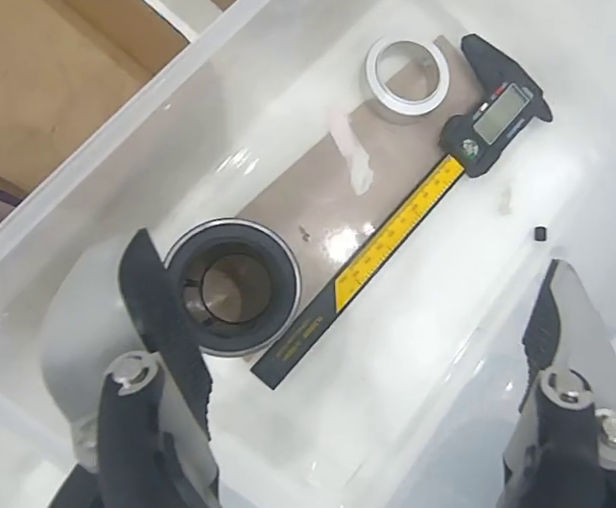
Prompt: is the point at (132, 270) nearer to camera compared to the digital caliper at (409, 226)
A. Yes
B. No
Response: A. Yes

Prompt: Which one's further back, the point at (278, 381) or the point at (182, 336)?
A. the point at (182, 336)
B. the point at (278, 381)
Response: B. the point at (278, 381)

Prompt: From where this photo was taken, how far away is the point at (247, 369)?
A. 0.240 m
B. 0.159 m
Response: A. 0.240 m

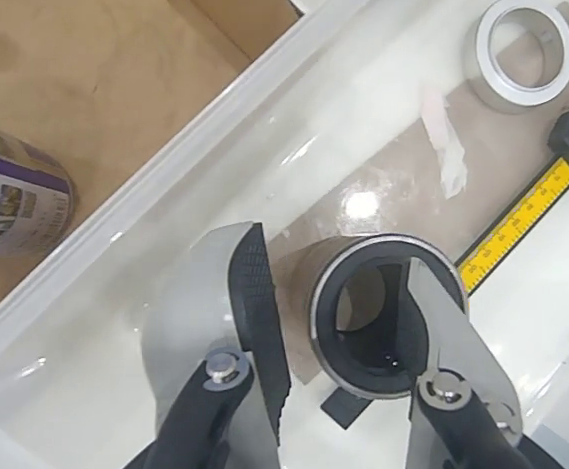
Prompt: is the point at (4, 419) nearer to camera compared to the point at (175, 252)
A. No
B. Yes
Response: B. Yes

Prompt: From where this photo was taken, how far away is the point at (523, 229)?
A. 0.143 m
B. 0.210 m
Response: B. 0.210 m

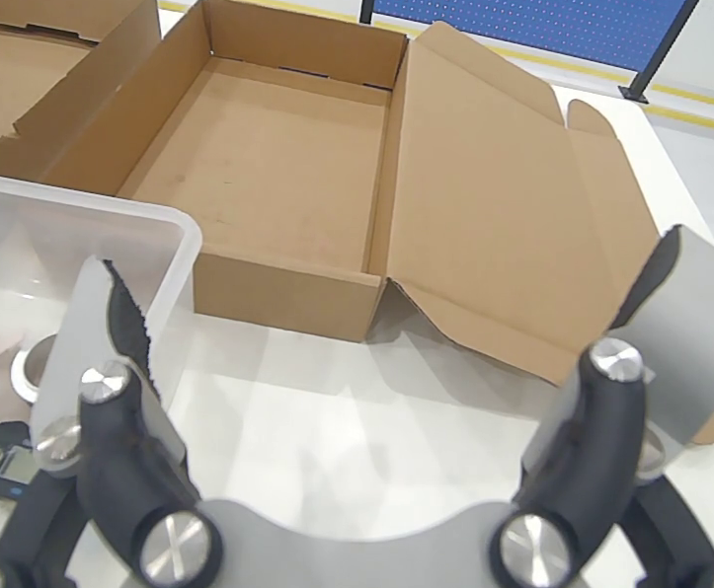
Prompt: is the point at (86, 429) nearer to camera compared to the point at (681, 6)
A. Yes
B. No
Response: A. Yes

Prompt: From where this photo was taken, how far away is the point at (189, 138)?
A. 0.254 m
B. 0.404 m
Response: B. 0.404 m

